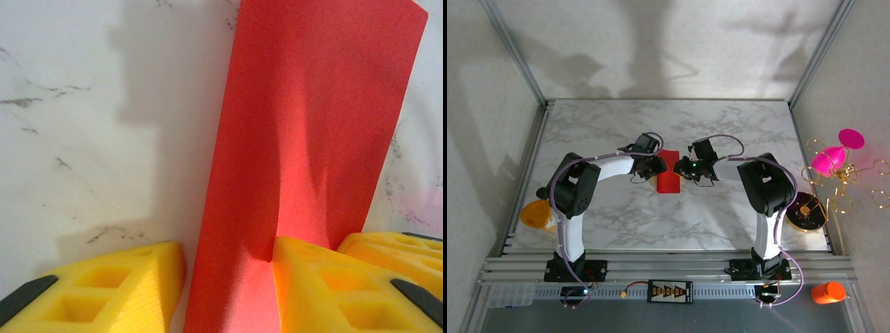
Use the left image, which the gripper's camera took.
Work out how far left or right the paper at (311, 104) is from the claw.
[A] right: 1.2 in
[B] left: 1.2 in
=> A
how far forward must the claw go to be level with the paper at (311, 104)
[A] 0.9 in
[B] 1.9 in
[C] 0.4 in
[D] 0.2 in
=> A
